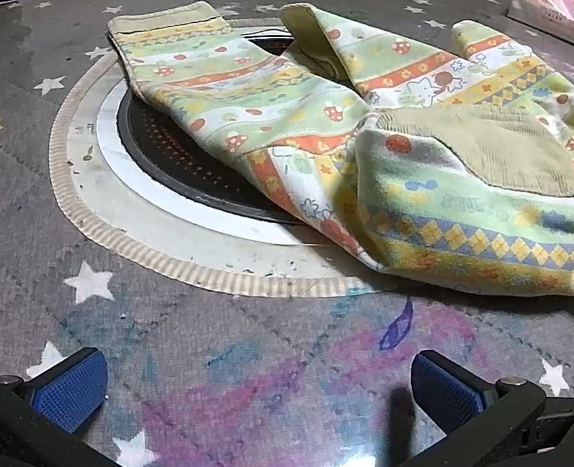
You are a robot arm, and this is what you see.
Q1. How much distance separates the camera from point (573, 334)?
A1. Point (573, 334) has a depth from the camera of 0.178 metres.

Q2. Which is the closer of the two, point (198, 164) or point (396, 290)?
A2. Checking point (198, 164) against point (396, 290), the one with less depth is point (396, 290).

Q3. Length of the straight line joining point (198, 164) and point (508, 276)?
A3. A straight line from point (198, 164) to point (508, 276) would be 0.161 metres long.

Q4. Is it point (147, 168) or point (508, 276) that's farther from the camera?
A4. Depth comparison of point (147, 168) and point (508, 276): the farther is point (147, 168).

